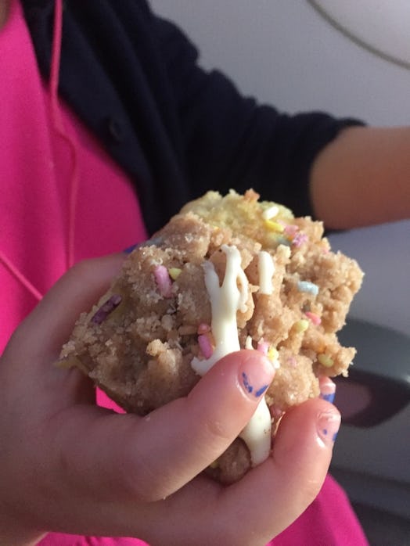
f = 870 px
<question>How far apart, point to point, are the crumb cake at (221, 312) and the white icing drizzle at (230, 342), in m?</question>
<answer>0.007</answer>
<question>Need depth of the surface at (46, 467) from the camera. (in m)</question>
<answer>0.209</answer>
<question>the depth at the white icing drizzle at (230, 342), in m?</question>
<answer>0.193</answer>
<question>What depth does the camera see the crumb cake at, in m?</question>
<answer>0.193</answer>
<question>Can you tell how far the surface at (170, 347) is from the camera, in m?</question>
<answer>0.196</answer>
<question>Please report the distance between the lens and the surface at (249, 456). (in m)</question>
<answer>0.200</answer>
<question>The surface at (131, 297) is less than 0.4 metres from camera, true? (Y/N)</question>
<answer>Y.</answer>
